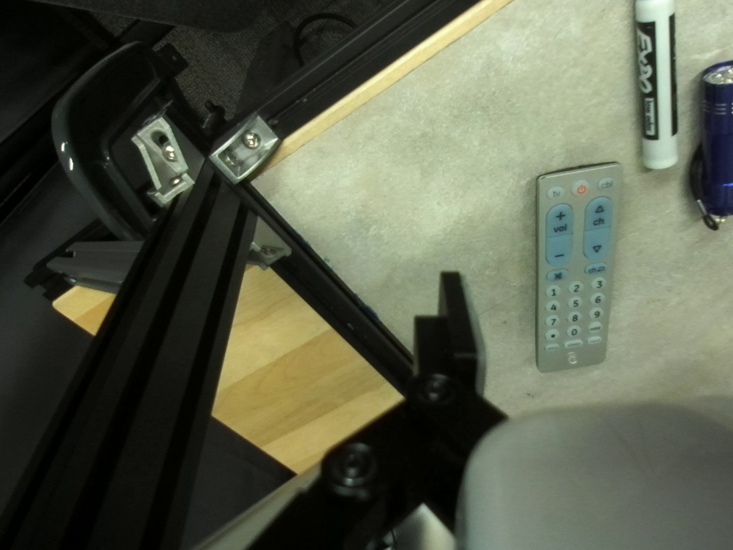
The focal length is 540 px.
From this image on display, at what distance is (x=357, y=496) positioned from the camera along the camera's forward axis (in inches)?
3.63

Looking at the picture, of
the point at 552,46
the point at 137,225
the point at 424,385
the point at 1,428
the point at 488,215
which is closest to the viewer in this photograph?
the point at 424,385

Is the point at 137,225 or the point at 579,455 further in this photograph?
the point at 137,225

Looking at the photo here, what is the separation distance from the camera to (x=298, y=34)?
3.371 ft

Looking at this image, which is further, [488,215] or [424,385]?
[488,215]

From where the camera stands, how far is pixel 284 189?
0.313m

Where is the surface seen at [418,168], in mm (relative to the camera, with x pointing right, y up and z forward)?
(30, 61, 309)

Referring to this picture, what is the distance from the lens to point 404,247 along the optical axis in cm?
34.1

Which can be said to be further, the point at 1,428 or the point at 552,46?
the point at 1,428

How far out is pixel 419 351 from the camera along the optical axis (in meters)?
0.126

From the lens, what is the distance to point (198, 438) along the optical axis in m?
0.181

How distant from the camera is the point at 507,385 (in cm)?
42.6

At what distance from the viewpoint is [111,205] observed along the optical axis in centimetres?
28.5

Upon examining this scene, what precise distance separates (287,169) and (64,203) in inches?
25.25

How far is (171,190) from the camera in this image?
264 millimetres

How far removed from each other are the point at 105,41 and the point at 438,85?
3.262 ft

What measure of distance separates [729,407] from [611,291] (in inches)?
11.08

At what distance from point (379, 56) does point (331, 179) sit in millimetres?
72

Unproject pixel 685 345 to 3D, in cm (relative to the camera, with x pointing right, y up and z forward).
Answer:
(24.9, -5.5, 41.2)

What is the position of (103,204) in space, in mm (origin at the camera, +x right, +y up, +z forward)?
(-132, 36, 280)

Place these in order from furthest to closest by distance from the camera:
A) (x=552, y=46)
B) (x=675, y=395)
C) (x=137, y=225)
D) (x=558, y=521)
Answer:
(x=675, y=395) > (x=137, y=225) > (x=552, y=46) > (x=558, y=521)

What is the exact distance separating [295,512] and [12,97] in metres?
0.914

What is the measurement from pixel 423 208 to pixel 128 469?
220 mm
